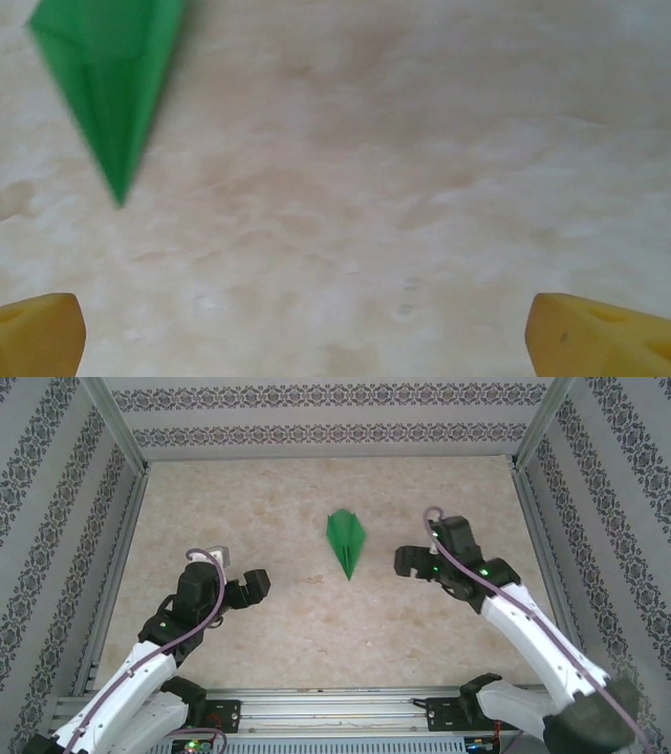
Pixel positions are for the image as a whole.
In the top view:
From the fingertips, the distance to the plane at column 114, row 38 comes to 25.7cm.
